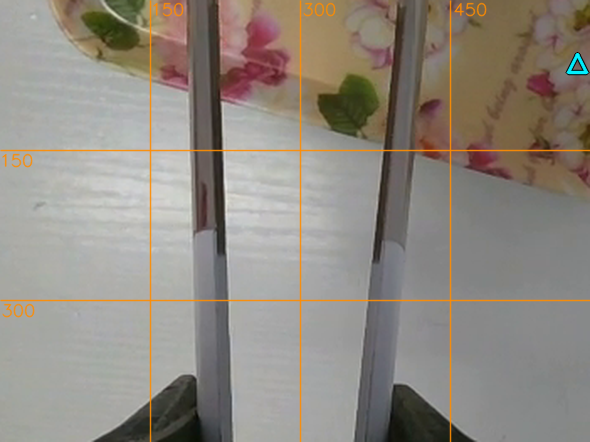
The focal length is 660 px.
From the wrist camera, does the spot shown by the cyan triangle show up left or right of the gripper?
Right.
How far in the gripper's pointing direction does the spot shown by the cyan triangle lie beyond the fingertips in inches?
4.1 inches.
